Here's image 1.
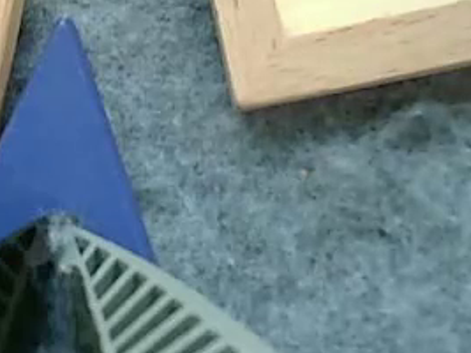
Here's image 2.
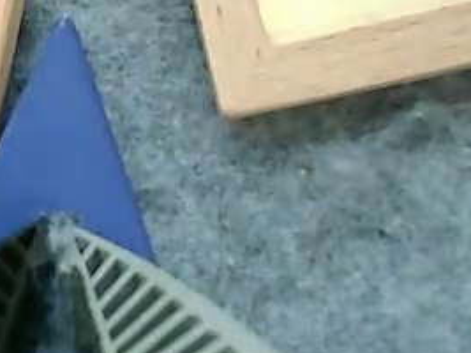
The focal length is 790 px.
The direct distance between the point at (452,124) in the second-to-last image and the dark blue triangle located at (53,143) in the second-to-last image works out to 65 mm.
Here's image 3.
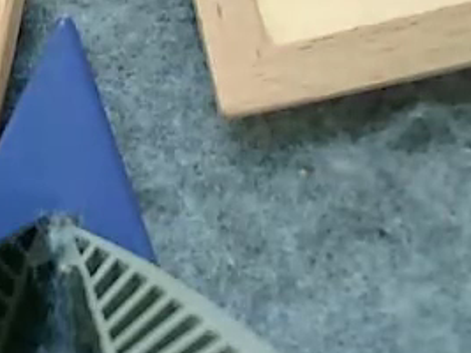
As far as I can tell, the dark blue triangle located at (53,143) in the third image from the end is 125 mm from the camera.
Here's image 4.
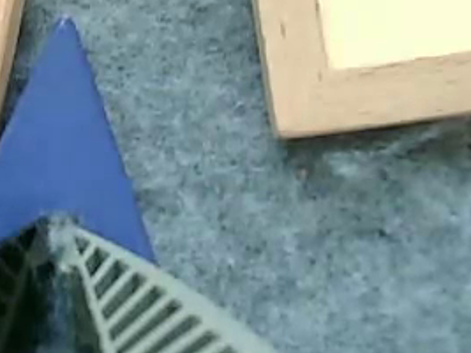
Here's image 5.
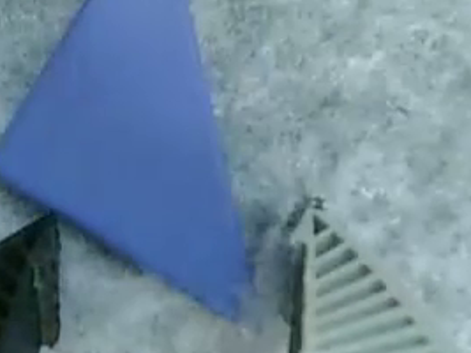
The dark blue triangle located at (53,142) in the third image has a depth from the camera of 124 mm.
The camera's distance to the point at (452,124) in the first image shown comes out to 136 mm.
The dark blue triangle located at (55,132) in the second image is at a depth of 125 mm.
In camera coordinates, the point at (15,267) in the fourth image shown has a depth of 116 mm.
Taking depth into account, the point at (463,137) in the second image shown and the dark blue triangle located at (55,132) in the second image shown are 66 mm apart.
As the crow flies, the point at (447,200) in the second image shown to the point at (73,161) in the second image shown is 60 mm.
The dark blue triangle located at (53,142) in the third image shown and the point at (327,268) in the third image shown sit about 49 mm from each other.
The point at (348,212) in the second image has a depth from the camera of 136 mm.
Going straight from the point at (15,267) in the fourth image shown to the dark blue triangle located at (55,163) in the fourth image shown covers 19 mm.
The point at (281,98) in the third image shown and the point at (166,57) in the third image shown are 22 mm apart.
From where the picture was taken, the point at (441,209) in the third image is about 136 mm away.
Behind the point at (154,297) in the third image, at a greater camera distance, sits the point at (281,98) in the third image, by 21 mm.
